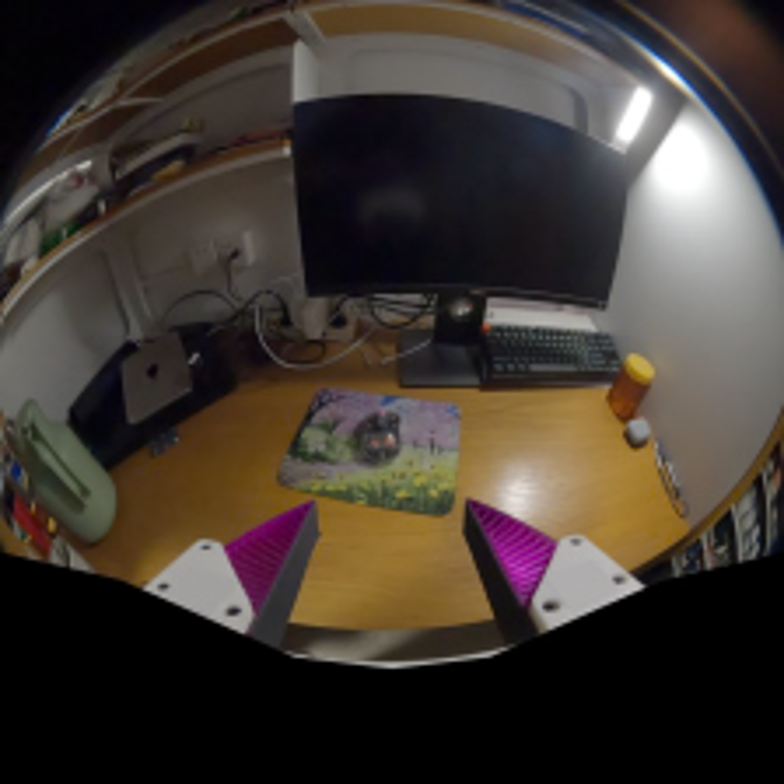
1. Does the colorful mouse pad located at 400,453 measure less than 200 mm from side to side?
no
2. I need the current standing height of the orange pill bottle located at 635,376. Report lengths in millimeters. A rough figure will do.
115 mm
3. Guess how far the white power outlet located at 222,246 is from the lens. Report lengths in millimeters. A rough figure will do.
592 mm
